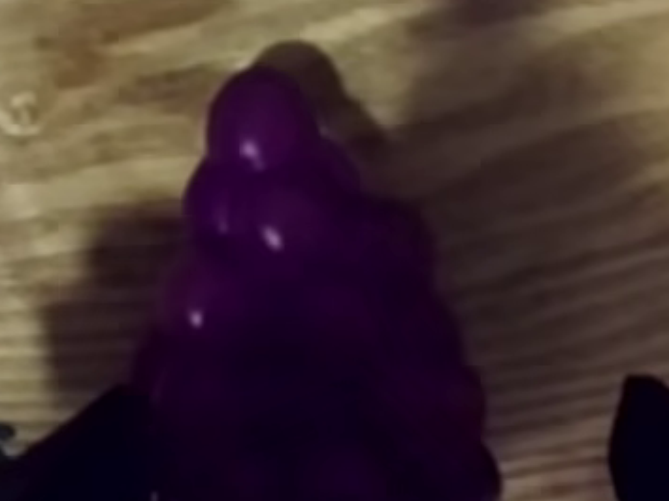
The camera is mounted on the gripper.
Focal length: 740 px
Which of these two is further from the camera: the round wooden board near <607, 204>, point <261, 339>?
It would be the round wooden board near <607, 204>.
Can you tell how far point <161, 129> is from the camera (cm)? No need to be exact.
13 cm.
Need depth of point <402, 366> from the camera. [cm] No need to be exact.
10 cm, roughly.
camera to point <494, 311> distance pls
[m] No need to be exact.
Roughly 0.14 m from the viewpoint.
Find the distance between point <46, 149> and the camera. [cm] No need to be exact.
Estimated at 13 cm.
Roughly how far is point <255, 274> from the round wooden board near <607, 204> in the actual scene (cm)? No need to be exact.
Just about 7 cm.
